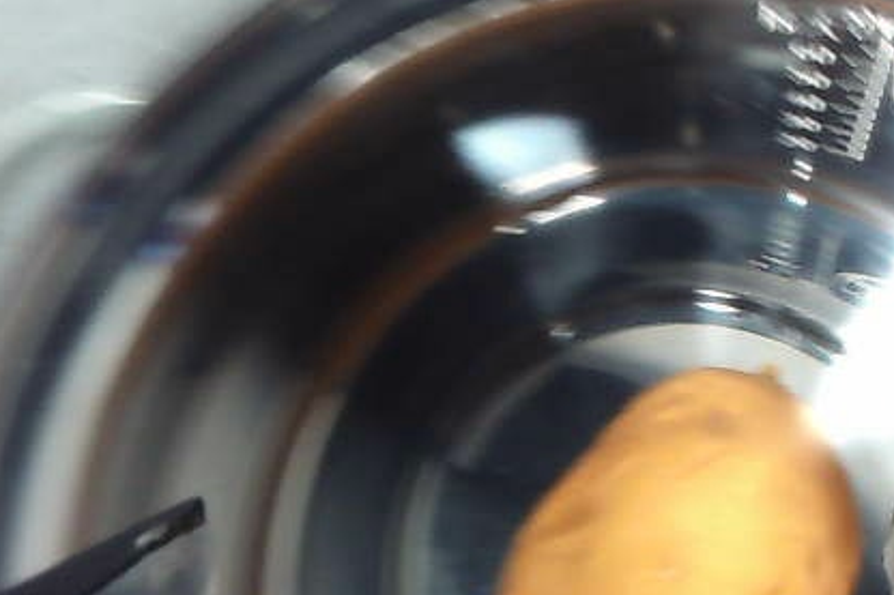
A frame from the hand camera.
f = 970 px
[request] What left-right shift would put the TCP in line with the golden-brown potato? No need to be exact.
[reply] About 0.02 m right, I think.
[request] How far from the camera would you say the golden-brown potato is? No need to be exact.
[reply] Somewhere near 0.16 m.
